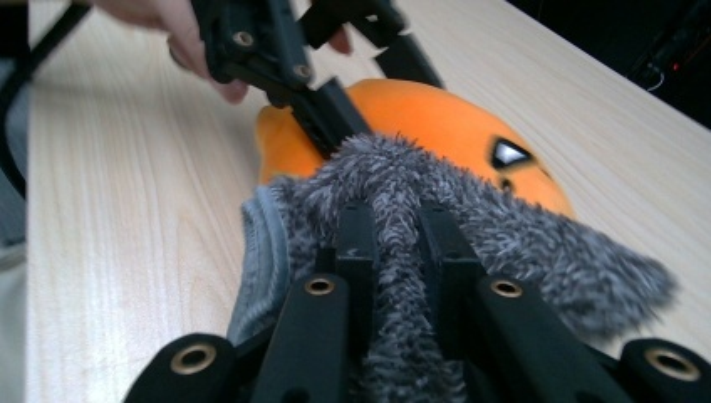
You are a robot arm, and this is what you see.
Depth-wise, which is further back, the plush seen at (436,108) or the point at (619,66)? point at (619,66)
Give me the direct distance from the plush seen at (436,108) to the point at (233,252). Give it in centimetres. 12.5
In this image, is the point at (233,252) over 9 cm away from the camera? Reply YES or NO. YES.
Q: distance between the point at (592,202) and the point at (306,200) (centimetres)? 26.6
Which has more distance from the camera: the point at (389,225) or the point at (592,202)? point at (592,202)
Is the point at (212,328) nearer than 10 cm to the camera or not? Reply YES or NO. NO.
